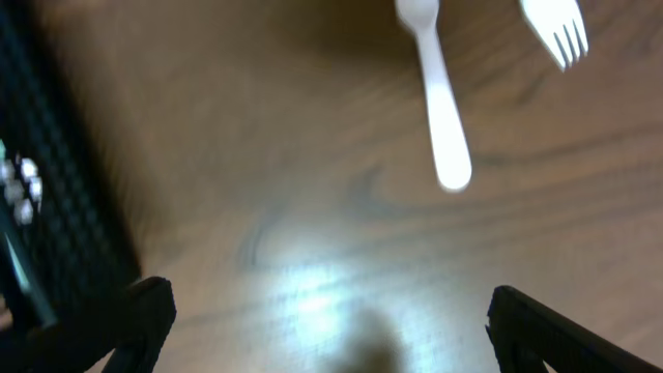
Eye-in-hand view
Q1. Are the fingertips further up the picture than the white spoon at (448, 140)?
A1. No.

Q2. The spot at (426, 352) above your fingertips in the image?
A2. No.

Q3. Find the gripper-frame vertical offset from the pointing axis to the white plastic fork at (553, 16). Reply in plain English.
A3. Move 8.0 cm up.

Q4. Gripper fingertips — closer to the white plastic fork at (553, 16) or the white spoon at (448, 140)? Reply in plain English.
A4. closer: the white spoon

